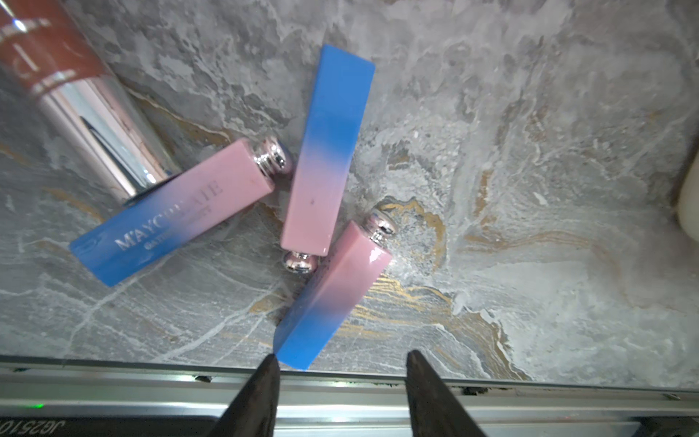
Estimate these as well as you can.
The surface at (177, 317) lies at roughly 11.6 cm from the camera.
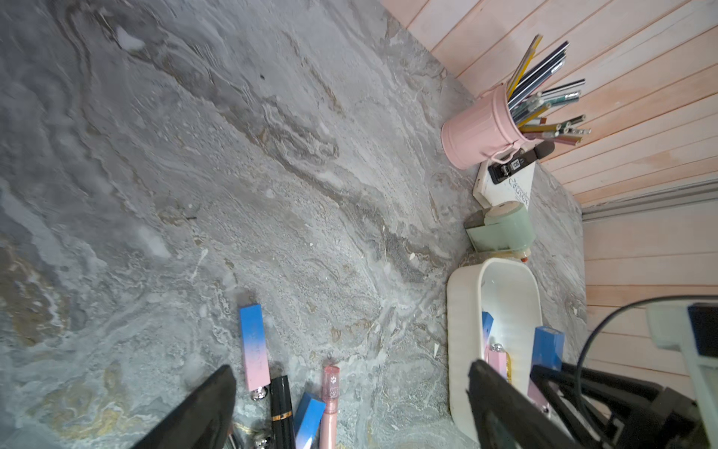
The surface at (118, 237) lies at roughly 20.7 cm from the camera.
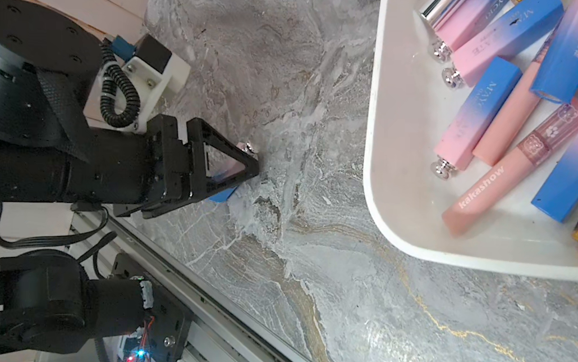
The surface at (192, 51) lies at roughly 57.2 cm from the camera.
